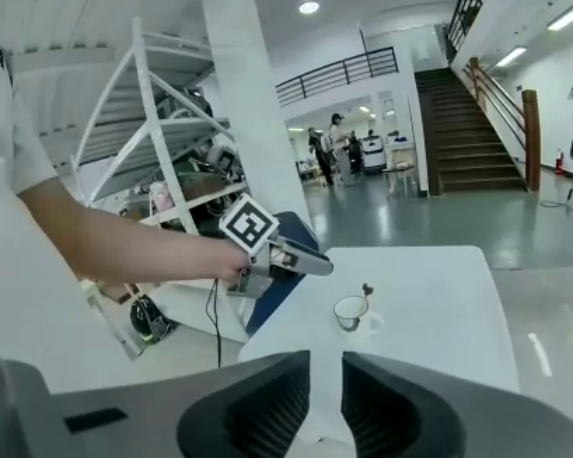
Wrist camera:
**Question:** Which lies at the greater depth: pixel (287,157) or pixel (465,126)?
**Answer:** pixel (465,126)

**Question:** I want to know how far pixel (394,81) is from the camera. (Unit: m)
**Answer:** 4.98 m

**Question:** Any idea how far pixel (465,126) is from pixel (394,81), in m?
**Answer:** 3.25 m

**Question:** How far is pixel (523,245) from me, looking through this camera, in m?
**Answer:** 0.93 m

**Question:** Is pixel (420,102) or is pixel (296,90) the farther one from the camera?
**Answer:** pixel (296,90)

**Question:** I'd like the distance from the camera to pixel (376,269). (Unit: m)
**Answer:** 0.68 m

